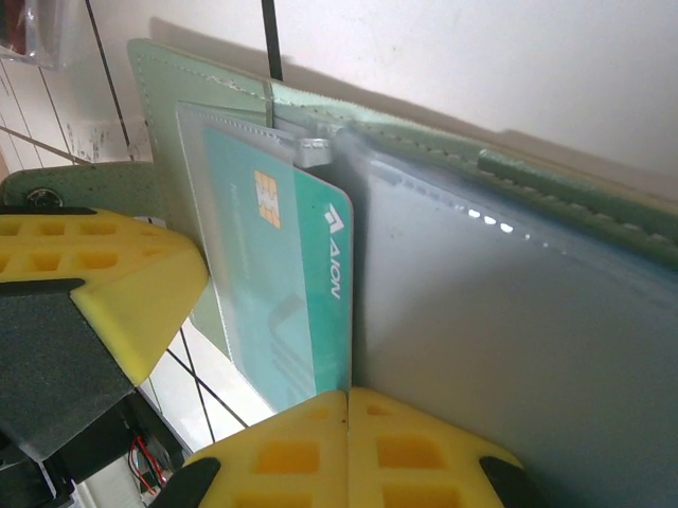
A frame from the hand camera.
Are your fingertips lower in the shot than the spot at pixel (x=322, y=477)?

no

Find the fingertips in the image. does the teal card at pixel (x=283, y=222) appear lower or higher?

higher

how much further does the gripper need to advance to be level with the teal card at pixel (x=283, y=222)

~1.1 centimeters

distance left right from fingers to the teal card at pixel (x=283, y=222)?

1.3 centimeters to the left

